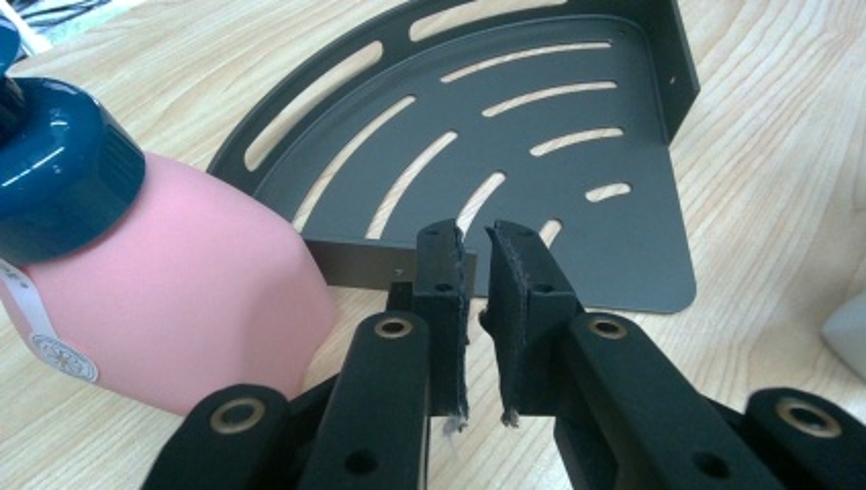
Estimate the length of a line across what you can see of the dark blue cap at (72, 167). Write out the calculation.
Physical span ≈ 3.3 cm
Endpoints: (72, 86), (72, 250)
Span in pixels = 250 - 86 = 164 px
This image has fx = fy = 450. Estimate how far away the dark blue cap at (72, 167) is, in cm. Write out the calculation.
Depth = focal length · physical span / span in pixels = 450 · 3.3 / 164 = 9.1 cm
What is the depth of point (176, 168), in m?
0.116
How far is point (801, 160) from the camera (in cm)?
23.8
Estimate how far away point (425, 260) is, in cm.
9.2
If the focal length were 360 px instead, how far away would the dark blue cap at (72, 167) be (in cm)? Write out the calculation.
Depth = focal length · physical span / span in pixels = 360 · 3.3 / 164 = 7.2 cm
